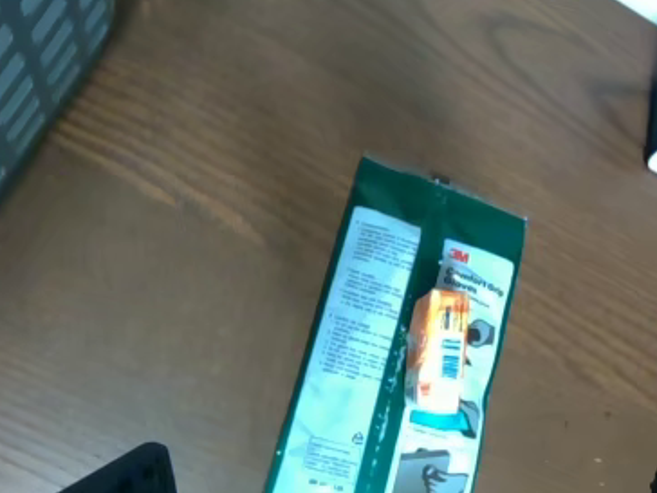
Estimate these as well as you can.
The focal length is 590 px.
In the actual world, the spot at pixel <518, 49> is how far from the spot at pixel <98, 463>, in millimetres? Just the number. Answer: 435
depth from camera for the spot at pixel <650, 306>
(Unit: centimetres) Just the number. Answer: 45.3
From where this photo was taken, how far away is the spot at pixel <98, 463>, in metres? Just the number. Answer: 0.356
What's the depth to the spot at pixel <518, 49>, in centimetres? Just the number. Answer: 48.6
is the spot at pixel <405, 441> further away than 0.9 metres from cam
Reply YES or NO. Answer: NO
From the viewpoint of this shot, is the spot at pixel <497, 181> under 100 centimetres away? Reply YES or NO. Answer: YES
